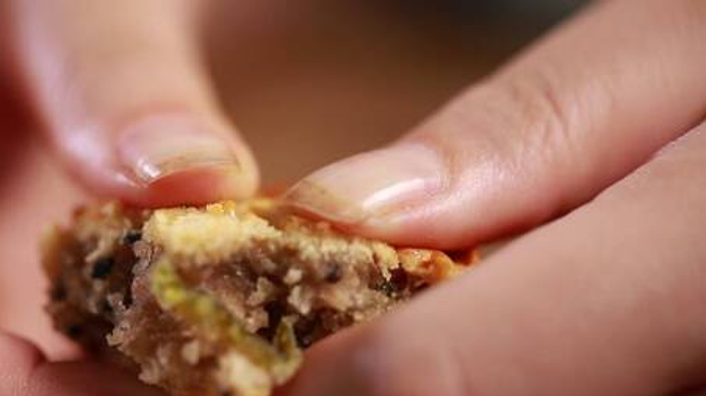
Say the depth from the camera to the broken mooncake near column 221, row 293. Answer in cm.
14.9 cm
